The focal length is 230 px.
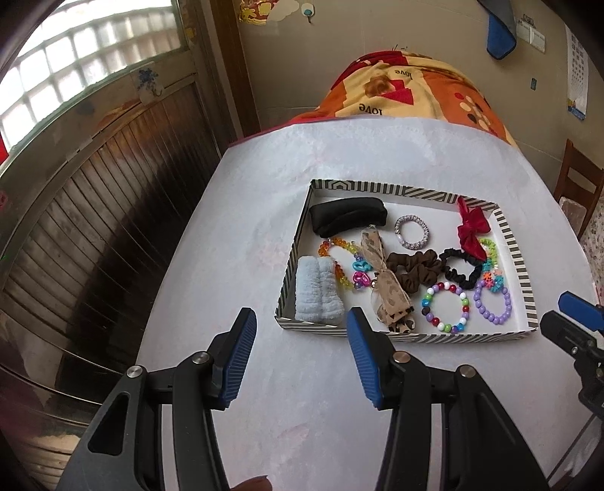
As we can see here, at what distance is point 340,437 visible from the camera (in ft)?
0.56

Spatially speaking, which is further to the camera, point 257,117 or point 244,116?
point 257,117

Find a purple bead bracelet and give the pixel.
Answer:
(492,302)

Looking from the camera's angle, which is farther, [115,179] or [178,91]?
[178,91]

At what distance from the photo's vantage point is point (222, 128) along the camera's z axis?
1.993 feet

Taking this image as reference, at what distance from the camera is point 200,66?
16.47 inches

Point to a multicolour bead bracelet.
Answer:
[445,308]

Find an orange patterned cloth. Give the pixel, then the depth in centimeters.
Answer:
[407, 94], 40.3 centimeters

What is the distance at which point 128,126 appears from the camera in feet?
0.93

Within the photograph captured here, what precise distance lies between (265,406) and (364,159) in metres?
0.39

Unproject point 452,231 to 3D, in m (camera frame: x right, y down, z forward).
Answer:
(0.231, -0.033, 0.303)

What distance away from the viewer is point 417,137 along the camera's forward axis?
372mm

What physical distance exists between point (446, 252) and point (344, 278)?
0.15 m

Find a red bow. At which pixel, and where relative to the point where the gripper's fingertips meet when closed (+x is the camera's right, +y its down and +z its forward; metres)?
[472,232], offset (0.249, -0.065, 0.144)

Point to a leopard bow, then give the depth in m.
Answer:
[389,291], 0.225 m

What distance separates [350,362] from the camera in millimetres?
219

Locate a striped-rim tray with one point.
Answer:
[513,249]

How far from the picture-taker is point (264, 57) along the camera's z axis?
532 mm

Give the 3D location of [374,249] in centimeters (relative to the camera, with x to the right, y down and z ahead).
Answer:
(8.5, -0.4, 26.4)

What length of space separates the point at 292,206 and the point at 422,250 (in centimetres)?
20.8

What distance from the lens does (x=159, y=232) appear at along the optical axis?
423 millimetres

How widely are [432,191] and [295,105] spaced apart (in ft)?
1.90

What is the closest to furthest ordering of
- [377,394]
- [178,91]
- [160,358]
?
[377,394] → [160,358] → [178,91]
